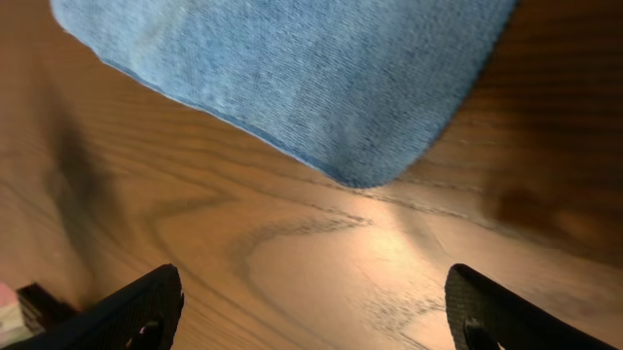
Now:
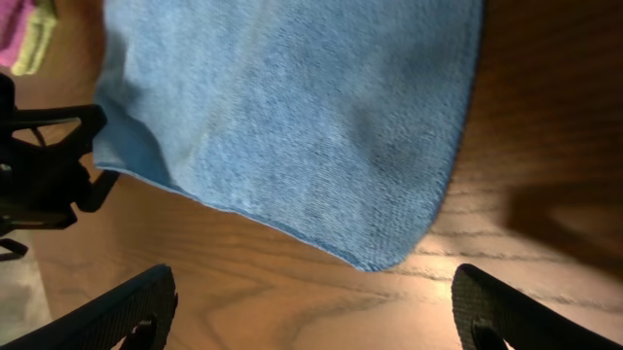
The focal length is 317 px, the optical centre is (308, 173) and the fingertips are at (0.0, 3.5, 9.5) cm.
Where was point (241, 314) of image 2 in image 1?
[194, 224]
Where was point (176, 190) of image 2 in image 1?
[132, 75]
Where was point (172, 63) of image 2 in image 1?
out of view
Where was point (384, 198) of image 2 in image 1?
[387, 112]
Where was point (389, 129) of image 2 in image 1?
[413, 34]
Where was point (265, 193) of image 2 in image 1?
[244, 93]
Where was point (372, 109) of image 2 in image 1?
[397, 8]
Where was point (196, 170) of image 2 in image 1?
[163, 52]
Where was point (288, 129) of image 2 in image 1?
[288, 20]
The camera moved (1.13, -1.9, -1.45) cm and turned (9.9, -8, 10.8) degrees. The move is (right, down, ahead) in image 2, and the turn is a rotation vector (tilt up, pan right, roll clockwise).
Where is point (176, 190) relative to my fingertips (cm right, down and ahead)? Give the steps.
Same point in image 1: (132, 75)
Lens distortion: small
Without the rotation = (132, 75) rotated by (-9.9, 8, -10.8) degrees = (181, 164)
Disparity in y = 164 - 190 = -26 px
Pixels from centre = 164 - 173 = -9 px
Depth = (focal length · move down - pixels from centre · move ahead) / disparity = (317 · (-1.9) - (-9) · (-1.45)) / (-26) = (-602.3 - 13.05) / (-26) = -615.35 / (-26) = 23.7 cm
Right of the camera = (x - centre x) · depth / focal length = (176 - 308) · 23.7 / 317 = -9.9 cm
Down from the camera = (y - centre y) · depth / focal length = (190 - 173) · 23.7 / 317 = 1.3 cm
From the fingertips = (right, down, depth) - fingertips = (-9.9, 1.3, 23.7) - (0.0, 3.5, 9.5) = (-9.9, -2.2, 14.2) cm
Would closing now pinch that exact spot? no
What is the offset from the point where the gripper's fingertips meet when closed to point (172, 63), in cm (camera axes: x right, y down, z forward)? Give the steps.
Same point in image 1: out of view, so can't triangulate
Depth by eye ≈ 22.0 cm
Right of the camera = (x - centre x) · depth / focal length = (172 - 308) · 22.0 / 317 = -9.4 cm
Down from the camera = (y - centre y) · depth / focal length = (63 - 173) · 22.0 / 317 = -7.6 cm
From the fingertips = (right, down, depth) - fingertips = (-9.4, -7.6, 22.0) - (0.0, 3.5, 9.5) = (-9.4, -11.1, 12.5) cm
Would closing now pinch that exact spot? no
